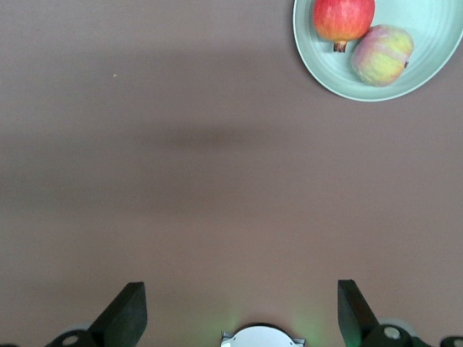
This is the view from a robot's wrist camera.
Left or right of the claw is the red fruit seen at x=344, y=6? right
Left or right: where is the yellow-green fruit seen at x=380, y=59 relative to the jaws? right
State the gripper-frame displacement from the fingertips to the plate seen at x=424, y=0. right: 0.227 m, then up: 0.249 m, then forward: 0.291 m
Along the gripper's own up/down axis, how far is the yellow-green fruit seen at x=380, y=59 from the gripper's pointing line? up: 0.165 m
